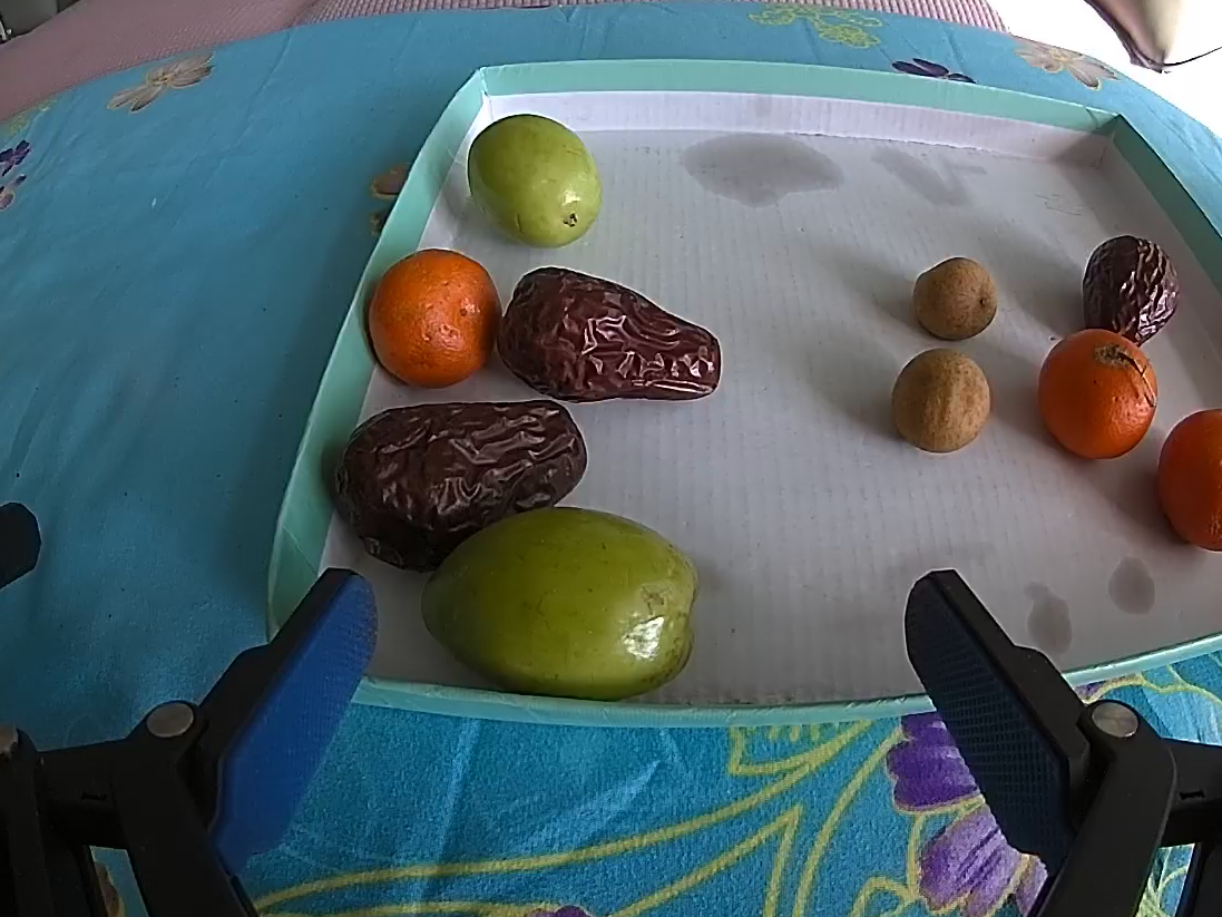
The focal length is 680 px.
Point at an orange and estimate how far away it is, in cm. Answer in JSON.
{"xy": [431, 319], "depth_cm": 16.5}
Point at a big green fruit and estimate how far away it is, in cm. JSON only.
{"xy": [563, 603], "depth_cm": 11.2}
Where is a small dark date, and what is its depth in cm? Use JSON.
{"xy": [1131, 288], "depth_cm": 17.3}
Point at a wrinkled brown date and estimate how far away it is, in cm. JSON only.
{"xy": [462, 475], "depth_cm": 13.8}
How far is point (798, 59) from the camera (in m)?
0.319
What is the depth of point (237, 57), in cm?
36.5
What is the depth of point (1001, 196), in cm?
24.1
